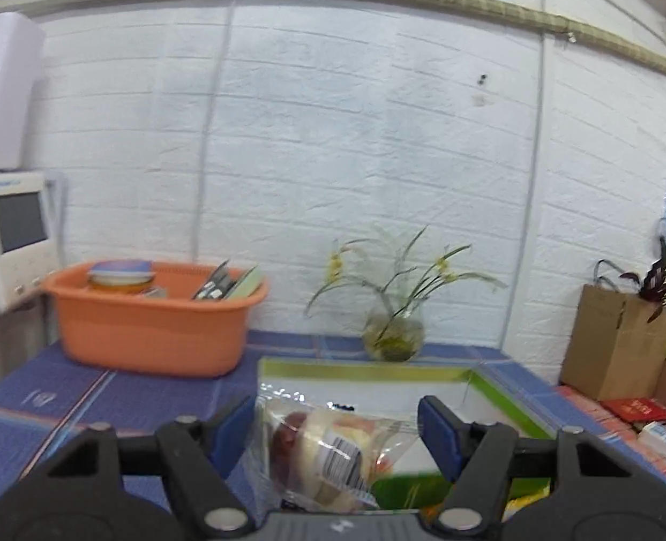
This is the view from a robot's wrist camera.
In this image, is the surface at (571,282) over 61 centimetres away from the camera?
(A) Yes (B) No
(A) Yes
From where the camera stands, is the surface at (500,413) or the surface at (358,349) closer?
(A) the surface at (500,413) (B) the surface at (358,349)
(A) the surface at (500,413)
Give me the depth of the surface at (553,397).
(A) 57.5 centimetres (B) 162.3 centimetres (C) 96.6 centimetres
(A) 57.5 centimetres
Say which is more distant from the camera: the surface at (557,146) or the surface at (207,82).
(A) the surface at (207,82) (B) the surface at (557,146)
(B) the surface at (557,146)
